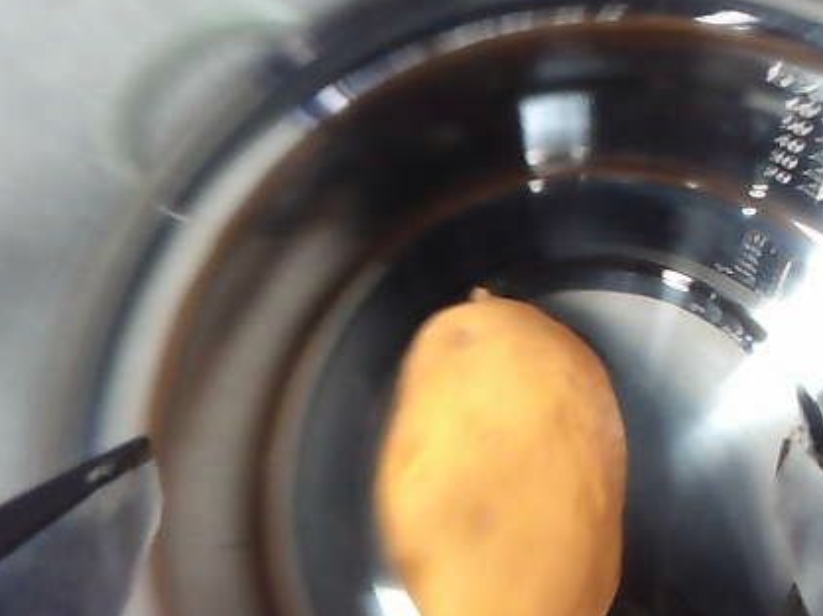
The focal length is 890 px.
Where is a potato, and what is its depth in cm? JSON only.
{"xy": [501, 479], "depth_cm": 19.3}
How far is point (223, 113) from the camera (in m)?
0.212
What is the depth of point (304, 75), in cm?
21.3
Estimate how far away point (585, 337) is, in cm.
28.3
